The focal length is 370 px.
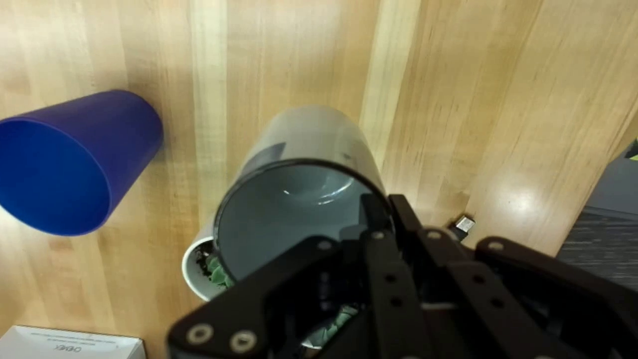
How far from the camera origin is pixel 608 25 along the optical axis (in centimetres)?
24.6

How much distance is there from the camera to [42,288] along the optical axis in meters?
0.43

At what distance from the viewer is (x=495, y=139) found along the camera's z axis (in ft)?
0.95

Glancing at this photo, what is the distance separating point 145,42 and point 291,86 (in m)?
0.12

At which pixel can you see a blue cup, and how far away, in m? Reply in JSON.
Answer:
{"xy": [124, 132], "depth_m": 0.258}

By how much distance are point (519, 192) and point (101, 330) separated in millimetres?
496

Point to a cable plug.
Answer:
(464,224)

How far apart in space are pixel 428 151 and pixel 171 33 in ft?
0.72

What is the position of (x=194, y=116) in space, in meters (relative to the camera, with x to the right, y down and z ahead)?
(-0.105, -0.054, 0.305)

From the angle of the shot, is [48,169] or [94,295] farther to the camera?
[94,295]

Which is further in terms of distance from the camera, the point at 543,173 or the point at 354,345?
the point at 543,173

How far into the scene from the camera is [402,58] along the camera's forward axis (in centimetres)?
26.8

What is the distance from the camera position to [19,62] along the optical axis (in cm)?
29.7

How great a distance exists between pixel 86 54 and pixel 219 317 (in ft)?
0.95

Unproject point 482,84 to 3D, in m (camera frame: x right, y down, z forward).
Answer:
(0.120, -0.072, 0.271)

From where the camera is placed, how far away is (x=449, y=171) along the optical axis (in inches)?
12.10

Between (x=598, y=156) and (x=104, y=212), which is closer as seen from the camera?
(x=104, y=212)

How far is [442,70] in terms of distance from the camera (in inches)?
10.61

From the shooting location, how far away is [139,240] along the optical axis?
377 mm
